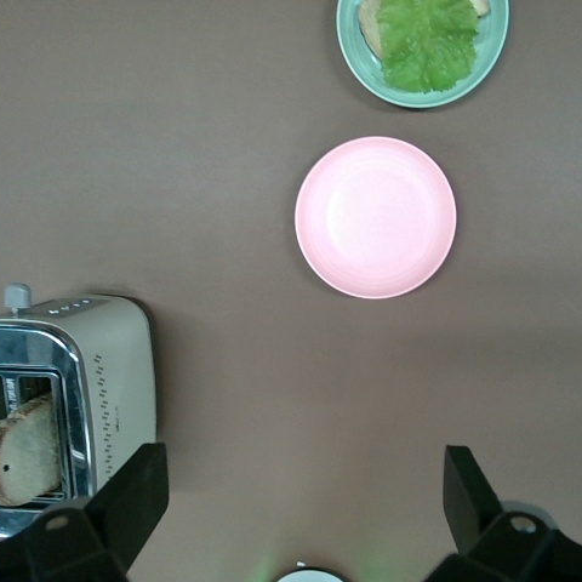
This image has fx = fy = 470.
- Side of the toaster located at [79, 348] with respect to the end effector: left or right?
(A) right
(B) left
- (B)
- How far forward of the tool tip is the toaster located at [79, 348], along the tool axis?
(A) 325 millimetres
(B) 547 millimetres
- (A)
